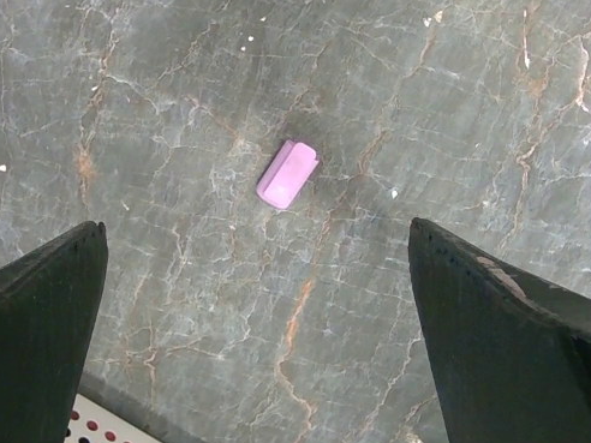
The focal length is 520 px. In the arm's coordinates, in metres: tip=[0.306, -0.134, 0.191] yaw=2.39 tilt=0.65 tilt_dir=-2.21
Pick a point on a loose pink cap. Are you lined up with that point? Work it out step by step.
Loose pink cap: pixel (287, 175)
Spot straight below the gripper: (282, 125)
Gap right in the picture ≈ 0.004 m
Gap up in the picture ≈ -0.028 m
Picture right, in the arm's axes = (cos(yaw), sin(yaw)) = (cos(2.39), sin(2.39)) = (-0.731, 0.683)
Picture up, in the arm's axes = (-sin(yaw), cos(yaw)) = (-0.683, -0.731)
Move = gap right × picture right + gap up × picture up = 0.004 × (-0.731, 0.683) + (-0.028) × (-0.683, -0.731) = (0.016, 0.023) m
Goal = tip + move = (0.306, -0.134) + (0.016, 0.023) = (0.322, -0.111) m
Length of the move = √(0.016² + 0.023²) = 0.028 m
Lined up (within 0.02 m)? 0.028 ≥ 0.02, so no
